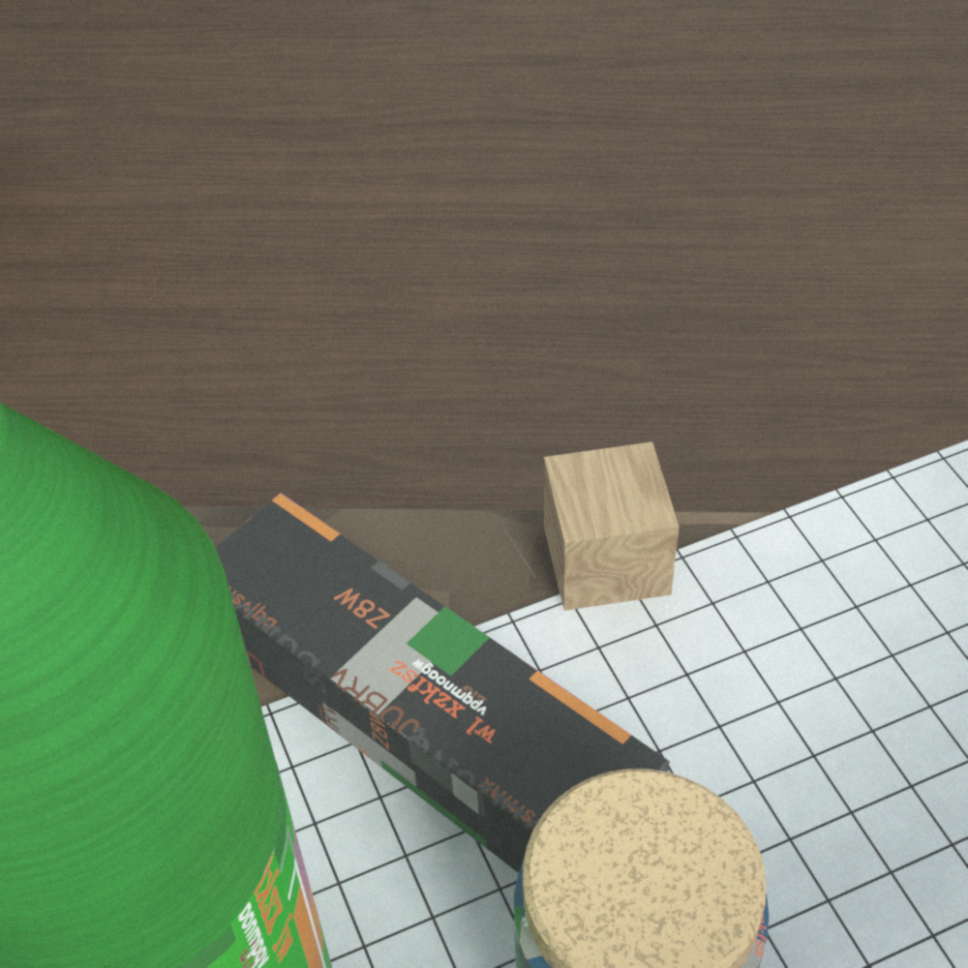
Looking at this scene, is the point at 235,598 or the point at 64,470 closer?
the point at 64,470

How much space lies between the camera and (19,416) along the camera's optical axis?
26.6cm

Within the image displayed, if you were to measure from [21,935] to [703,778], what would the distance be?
0.286 meters

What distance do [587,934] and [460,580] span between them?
0.736 ft

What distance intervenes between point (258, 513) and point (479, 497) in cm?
117.4

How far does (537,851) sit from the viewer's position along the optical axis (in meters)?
0.400

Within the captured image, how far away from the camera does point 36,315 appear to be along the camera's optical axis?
1958 mm

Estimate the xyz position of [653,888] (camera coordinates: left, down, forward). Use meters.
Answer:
(-0.044, 0.105, 0.392)

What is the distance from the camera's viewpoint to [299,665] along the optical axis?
52.7cm

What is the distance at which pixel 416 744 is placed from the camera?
49.9 cm

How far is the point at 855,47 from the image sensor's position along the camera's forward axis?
2284 millimetres

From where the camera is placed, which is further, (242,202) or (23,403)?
(242,202)

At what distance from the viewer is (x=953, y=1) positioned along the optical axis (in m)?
2.356

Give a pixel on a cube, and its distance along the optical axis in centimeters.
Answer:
(609, 526), 55.0 centimeters

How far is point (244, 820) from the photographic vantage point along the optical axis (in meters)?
0.323

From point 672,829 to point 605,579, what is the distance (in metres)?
0.173

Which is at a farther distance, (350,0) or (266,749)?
(350,0)

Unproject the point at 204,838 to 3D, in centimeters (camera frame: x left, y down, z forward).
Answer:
(5.7, 7.3, 30.8)
